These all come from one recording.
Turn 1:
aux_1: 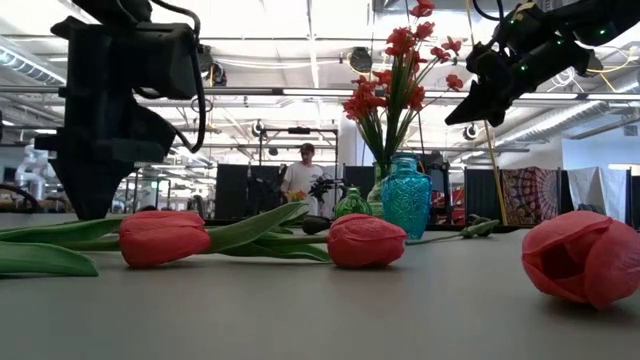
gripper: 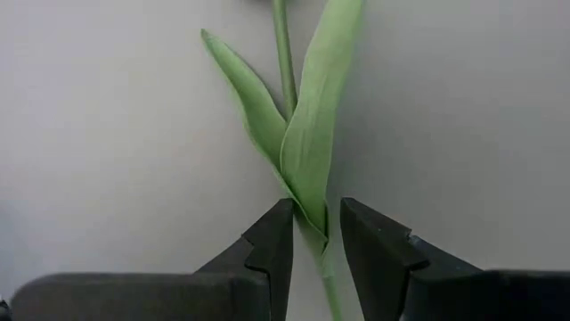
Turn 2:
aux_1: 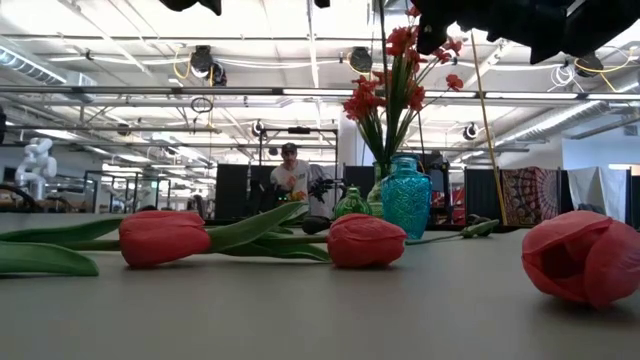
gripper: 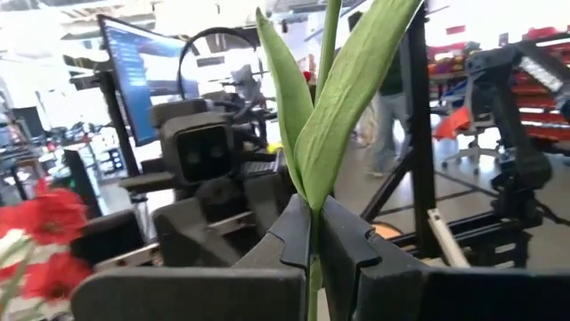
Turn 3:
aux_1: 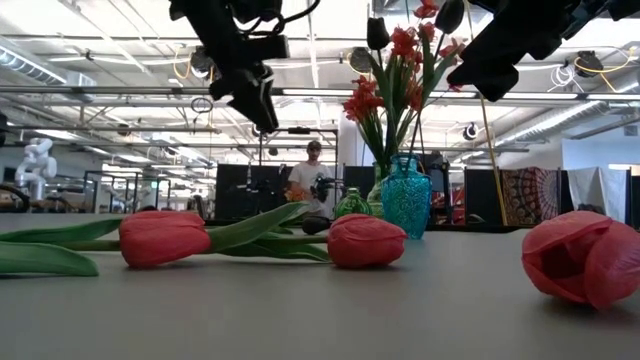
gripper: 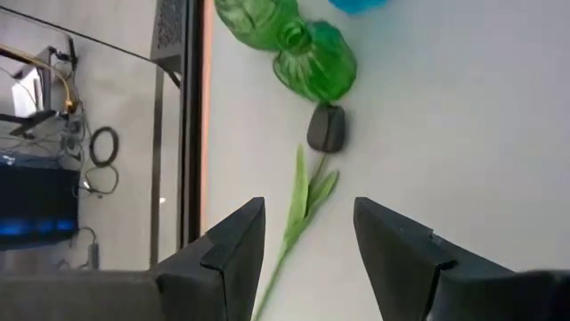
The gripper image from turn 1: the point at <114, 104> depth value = 12.9 centimeters.
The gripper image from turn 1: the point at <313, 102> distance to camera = 10.5 centimeters.
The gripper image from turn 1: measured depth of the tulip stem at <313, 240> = 12.6 centimeters.
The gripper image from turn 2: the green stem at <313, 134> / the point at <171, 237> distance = 12.4 centimeters.
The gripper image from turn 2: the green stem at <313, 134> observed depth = 9.5 centimeters.
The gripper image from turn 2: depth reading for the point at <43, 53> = 393.0 centimeters.
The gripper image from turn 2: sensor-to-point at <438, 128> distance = 334.8 centimeters.
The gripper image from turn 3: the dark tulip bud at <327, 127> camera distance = 25.7 centimeters.
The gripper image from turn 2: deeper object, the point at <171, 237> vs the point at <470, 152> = The point at <470, 152>.
